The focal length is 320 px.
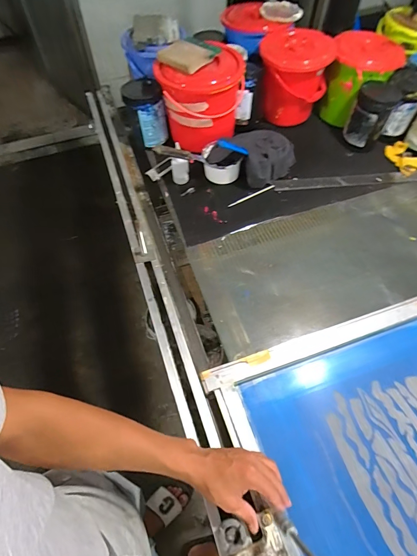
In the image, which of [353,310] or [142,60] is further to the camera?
[142,60]

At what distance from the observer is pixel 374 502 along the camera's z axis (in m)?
0.51

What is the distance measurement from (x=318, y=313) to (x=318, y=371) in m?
0.12

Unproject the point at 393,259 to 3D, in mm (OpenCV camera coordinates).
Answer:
(438, -45, 757)

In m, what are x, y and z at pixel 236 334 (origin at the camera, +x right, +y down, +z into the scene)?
(0.058, 0.118, 0.672)

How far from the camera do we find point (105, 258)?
1.82m

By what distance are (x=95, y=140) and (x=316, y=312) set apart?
72.26 inches

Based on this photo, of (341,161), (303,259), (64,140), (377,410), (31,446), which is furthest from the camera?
(64,140)

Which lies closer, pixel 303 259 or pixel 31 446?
pixel 31 446

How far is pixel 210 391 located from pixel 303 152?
780 mm

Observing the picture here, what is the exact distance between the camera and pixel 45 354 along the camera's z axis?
1412 millimetres

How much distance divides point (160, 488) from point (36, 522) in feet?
3.33

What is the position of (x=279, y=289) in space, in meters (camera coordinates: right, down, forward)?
(0.159, 0.025, 0.719)

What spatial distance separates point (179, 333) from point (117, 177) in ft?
1.59

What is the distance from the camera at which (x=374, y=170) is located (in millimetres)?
915

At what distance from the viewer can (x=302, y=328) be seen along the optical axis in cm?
66.3

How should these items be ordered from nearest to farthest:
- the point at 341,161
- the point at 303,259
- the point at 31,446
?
the point at 31,446 < the point at 303,259 < the point at 341,161

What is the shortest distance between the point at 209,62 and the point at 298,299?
24.24 inches

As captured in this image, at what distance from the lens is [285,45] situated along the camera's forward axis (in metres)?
0.87

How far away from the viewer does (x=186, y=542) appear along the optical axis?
1.10 m

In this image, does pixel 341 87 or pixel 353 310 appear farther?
pixel 341 87

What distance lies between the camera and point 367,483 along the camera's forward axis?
0.53 meters

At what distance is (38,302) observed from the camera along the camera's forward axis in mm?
1541
